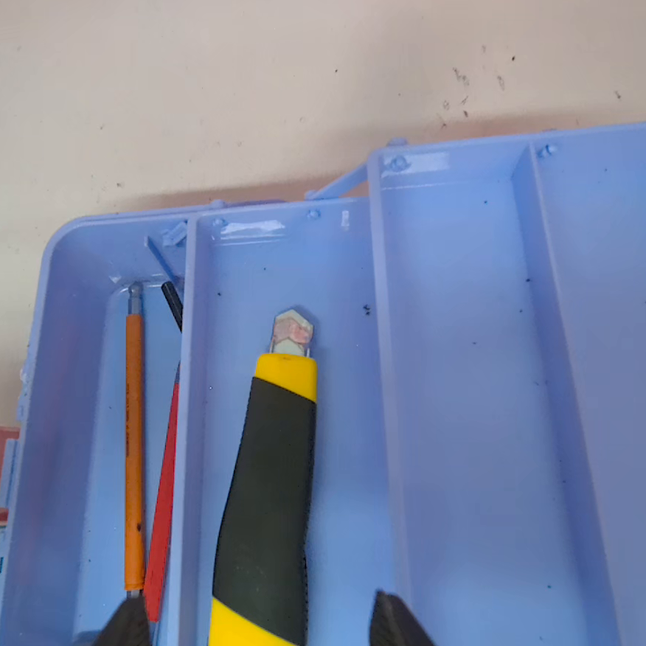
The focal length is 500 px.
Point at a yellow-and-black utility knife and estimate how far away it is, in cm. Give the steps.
Location: (262, 581)
Opposite edges: (221, 527), (305, 532)
Span in pixels = √((305 - 221)² + (532 - 527)²) = 84 px
Physical span ≈ 3.5 cm
Depth = focal length × physical span / span in pixels = 500 × 3.5 / 84 = 20.8 cm
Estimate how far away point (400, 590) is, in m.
0.152
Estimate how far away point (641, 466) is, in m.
0.169
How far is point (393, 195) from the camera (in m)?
0.211
